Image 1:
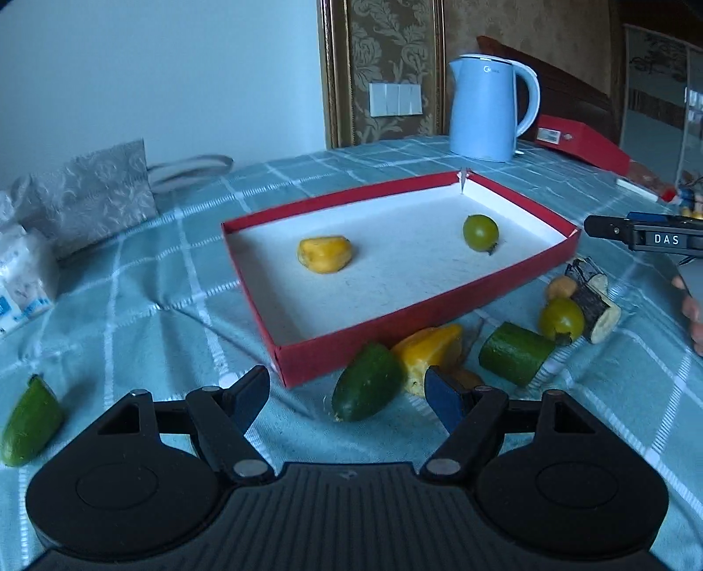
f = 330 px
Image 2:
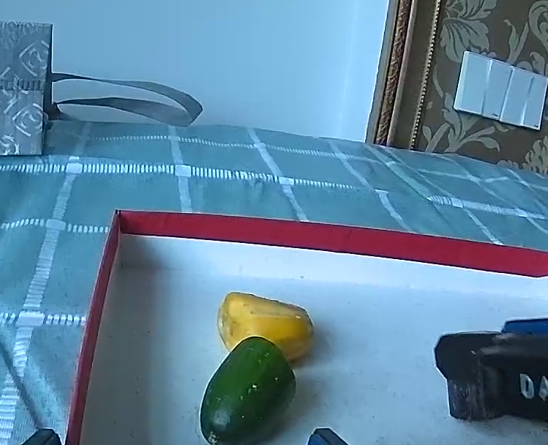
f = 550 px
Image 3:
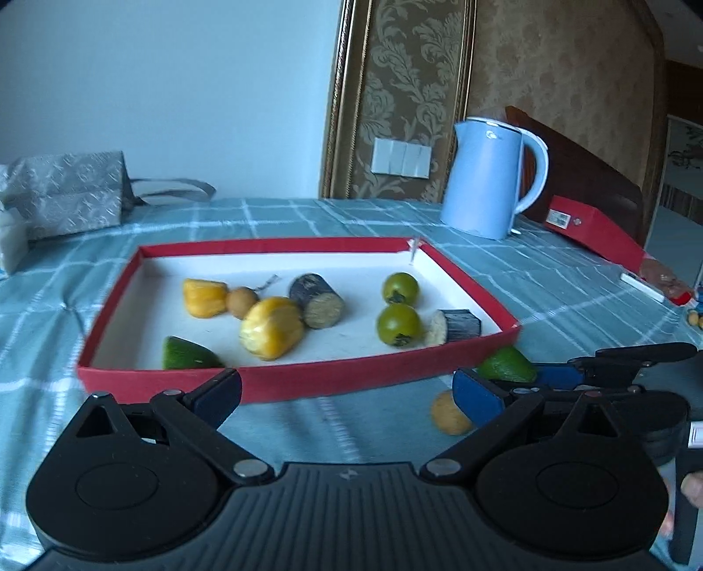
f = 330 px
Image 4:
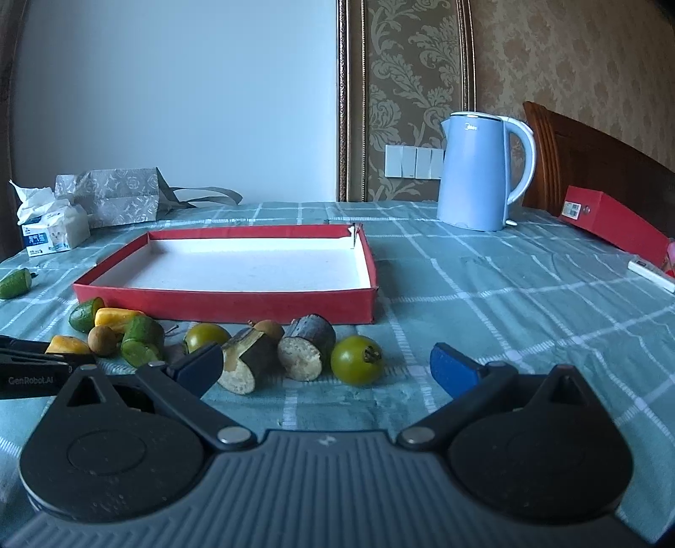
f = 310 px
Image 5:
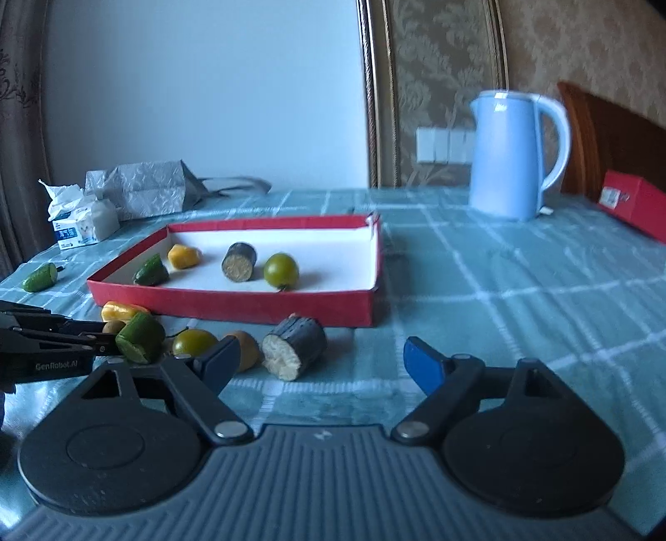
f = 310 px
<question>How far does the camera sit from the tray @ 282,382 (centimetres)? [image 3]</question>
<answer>17.7cm</answer>
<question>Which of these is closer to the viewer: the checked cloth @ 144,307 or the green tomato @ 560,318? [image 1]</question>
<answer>the green tomato</answer>
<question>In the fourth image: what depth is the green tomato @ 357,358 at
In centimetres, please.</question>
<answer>18.7cm</answer>
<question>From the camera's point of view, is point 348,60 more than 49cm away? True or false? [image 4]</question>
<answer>true</answer>
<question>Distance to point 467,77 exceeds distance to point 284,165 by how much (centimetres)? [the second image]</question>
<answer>22.3cm</answer>
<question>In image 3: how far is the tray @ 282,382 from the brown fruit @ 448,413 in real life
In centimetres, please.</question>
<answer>9.6cm</answer>
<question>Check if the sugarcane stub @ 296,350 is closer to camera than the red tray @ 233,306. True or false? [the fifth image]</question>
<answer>true</answer>
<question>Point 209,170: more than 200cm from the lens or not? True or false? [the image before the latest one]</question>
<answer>false</answer>
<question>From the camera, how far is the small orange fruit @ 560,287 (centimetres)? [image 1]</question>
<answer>21.6cm</answer>
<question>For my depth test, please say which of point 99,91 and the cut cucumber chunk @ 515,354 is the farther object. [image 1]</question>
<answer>point 99,91</answer>
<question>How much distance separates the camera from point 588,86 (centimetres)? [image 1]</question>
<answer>131.5cm</answer>
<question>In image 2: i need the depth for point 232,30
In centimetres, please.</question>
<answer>69.6cm</answer>
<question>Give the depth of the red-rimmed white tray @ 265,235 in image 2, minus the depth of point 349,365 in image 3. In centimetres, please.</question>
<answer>13.0cm</answer>
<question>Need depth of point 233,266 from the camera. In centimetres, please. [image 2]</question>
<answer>31.1cm</answer>
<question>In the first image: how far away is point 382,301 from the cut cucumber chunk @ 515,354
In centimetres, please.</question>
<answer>10.7cm</answer>
